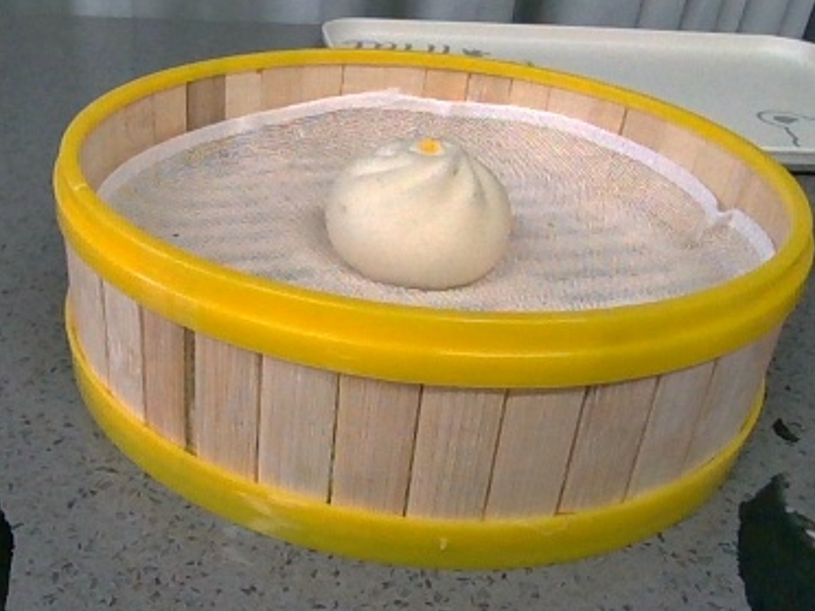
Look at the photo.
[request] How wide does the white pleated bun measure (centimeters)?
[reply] ~5.6 centimeters.
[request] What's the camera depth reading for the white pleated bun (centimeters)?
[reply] ~25.2 centimeters.
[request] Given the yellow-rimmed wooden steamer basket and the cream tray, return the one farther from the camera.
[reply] The cream tray.
